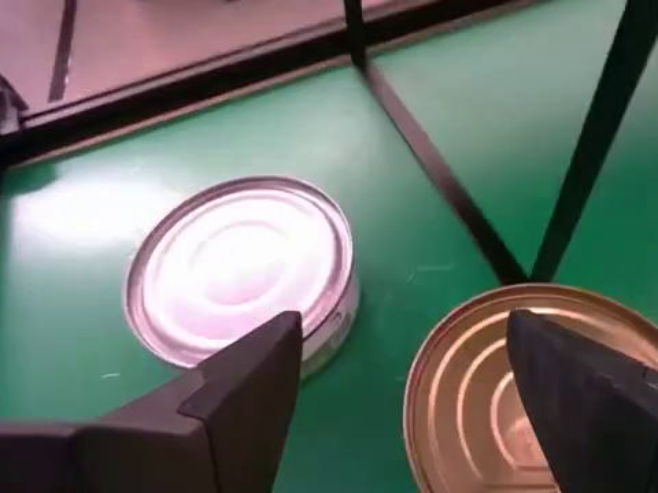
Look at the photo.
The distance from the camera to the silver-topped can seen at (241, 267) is 158 mm.
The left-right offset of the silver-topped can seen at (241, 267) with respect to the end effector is 54 mm left.
